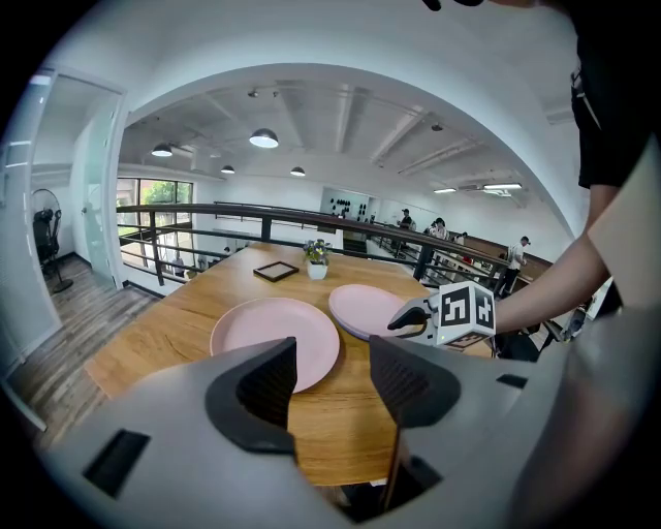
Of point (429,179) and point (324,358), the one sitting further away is point (429,179).
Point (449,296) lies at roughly 0.20 m from the camera.
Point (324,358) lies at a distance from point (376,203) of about 6.43 m.
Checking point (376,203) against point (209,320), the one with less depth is point (209,320).
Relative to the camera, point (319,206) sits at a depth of 5.80 m.
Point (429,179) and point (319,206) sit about 4.42 m from each other.
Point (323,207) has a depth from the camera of 6.04 m.
